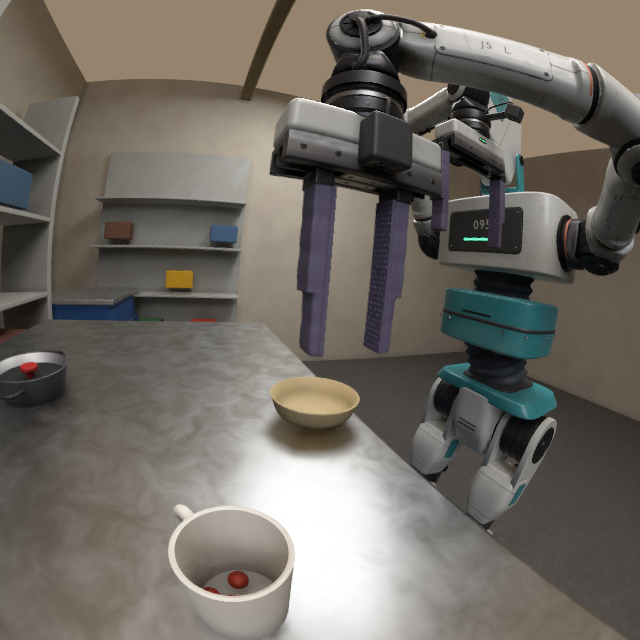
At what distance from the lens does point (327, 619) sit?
0.150 meters

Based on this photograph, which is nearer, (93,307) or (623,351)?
(93,307)

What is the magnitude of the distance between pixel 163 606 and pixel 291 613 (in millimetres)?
104

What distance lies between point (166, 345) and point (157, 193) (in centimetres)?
240.6

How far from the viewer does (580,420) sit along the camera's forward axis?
2.043 m

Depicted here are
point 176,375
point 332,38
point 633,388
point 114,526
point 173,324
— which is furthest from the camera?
point 633,388

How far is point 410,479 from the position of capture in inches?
13.58

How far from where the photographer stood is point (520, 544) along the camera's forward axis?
2.920ft

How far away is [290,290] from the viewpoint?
326.1 cm

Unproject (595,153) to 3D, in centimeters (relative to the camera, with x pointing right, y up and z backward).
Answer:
(346.0, 209.1, -216.1)

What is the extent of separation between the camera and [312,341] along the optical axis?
0.672 ft

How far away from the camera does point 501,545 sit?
0.700 ft

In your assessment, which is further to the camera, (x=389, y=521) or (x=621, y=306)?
(x=621, y=306)

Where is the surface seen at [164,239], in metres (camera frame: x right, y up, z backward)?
(-1.530, 0.792, -2.588)

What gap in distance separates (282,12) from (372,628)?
8.661 ft

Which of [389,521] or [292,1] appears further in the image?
[292,1]

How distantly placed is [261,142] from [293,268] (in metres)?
1.462

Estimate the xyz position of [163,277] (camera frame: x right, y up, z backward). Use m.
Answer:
(-1.552, 0.422, -2.659)

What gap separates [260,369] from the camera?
714 mm

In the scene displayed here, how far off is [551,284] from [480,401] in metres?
3.683

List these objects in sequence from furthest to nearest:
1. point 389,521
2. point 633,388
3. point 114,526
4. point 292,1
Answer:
point 633,388, point 292,1, point 389,521, point 114,526

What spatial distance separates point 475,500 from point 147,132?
3666mm

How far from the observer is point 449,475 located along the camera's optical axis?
1.502 m
